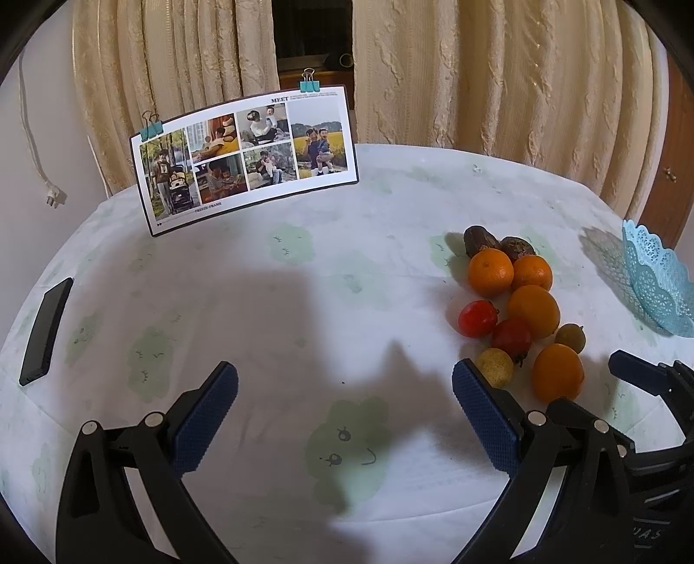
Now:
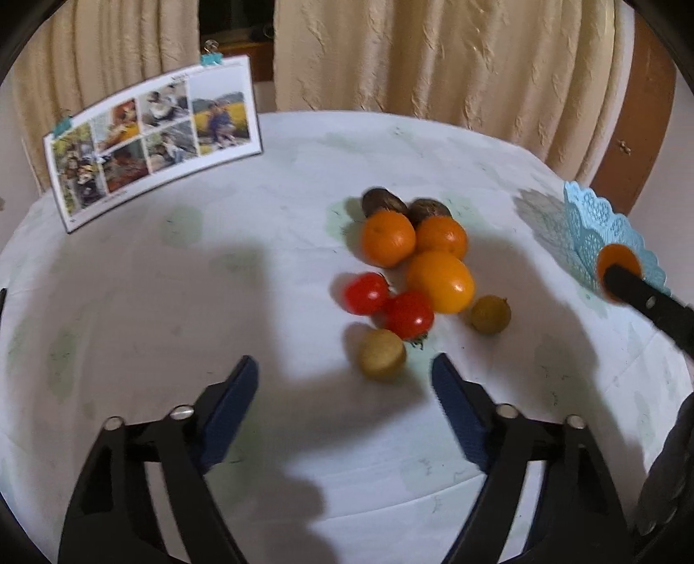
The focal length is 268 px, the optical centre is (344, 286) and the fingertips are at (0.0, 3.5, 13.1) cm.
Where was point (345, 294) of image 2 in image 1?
[459, 319]
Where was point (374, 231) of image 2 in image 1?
[483, 265]
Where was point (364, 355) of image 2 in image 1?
[484, 370]
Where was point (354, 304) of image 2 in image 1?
[468, 328]
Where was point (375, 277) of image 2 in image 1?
[487, 305]
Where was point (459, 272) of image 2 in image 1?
[549, 303]
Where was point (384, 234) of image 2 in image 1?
[491, 268]
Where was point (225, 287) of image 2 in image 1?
[349, 306]
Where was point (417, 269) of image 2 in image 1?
[517, 300]
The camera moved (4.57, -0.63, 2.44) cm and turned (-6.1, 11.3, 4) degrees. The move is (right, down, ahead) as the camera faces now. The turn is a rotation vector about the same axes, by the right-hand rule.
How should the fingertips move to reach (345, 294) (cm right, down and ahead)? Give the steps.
In image 1: (459, 319)
Lens distortion: too large to triangulate
Depth by eye: about 15.6 cm
Right of the camera = (x - centre x) * depth / focal length = (345 - 344) * 15.6 / 268 = 0.1 cm
Down from the camera = (y - centre y) * depth / focal length = (294 - 286) * 15.6 / 268 = 0.5 cm
From the fingertips = (right, down, depth) - fingertips = (0.1, 0.5, 15.6) - (0.0, 3.5, 13.1) = (0.1, -3.0, 2.5) cm
Would closing now pinch that exact spot? no
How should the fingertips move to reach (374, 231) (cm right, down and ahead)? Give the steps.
In image 1: (483, 265)
Lens distortion: too large to triangulate
Depth by eye: about 17.5 cm
Right of the camera: about 2.1 cm
Down from the camera: about -3.7 cm
From the fingertips = (right, down, depth) - fingertips = (2.1, -3.7, 17.5) - (0.0, 3.5, 13.1) = (2.1, -7.2, 4.4) cm
Would closing now pinch that exact spot? no
